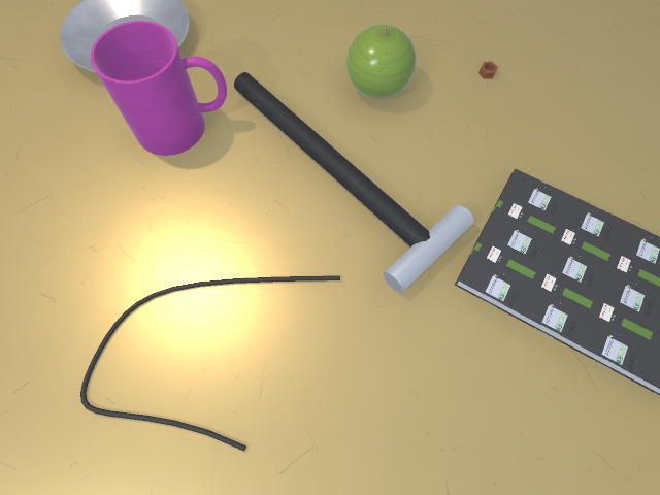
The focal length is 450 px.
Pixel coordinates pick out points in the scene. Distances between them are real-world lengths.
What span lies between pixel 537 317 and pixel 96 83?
1.884 ft

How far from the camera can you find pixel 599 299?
1.445 feet

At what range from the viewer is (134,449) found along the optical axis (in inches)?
15.50

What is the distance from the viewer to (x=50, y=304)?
44.4cm

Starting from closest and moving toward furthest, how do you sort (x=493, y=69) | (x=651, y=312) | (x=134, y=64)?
1. (x=651, y=312)
2. (x=134, y=64)
3. (x=493, y=69)

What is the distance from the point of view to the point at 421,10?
24.38 inches

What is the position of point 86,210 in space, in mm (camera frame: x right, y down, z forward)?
(-264, -40, 487)

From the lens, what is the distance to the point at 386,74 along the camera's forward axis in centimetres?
49.9

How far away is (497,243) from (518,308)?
70mm

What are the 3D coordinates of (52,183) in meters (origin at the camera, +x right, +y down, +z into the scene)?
(-0.309, -0.072, 0.500)

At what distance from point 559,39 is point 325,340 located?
1.674ft

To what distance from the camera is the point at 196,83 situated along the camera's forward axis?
1.841 feet

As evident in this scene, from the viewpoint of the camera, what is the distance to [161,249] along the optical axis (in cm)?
47.0

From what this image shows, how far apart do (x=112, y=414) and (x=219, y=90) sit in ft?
1.109

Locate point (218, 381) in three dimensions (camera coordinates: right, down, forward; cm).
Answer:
(-10.4, 12.4, 41.8)

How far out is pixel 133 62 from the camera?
18.97 inches

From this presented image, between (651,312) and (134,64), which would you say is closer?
(651,312)

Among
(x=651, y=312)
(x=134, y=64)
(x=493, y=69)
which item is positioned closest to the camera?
(x=651, y=312)

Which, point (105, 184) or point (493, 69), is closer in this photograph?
point (105, 184)

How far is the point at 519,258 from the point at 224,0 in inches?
20.29

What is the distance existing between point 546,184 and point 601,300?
0.136 meters

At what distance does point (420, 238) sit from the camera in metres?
0.453
